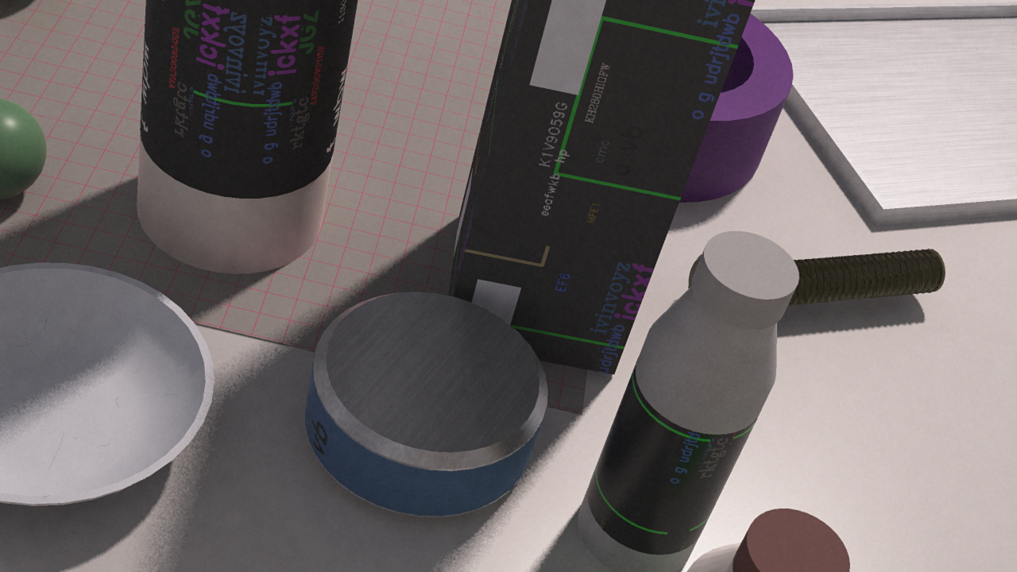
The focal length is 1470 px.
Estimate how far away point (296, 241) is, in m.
0.591
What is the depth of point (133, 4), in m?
0.702
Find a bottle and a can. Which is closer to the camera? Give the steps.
Bottle: pixel (689, 407), depth ≈ 46.0 cm
Can: pixel (424, 403), depth ≈ 51.0 cm
Comparison: 46.0 < 51.0
Closer to the camera: bottle
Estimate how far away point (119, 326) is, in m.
0.539
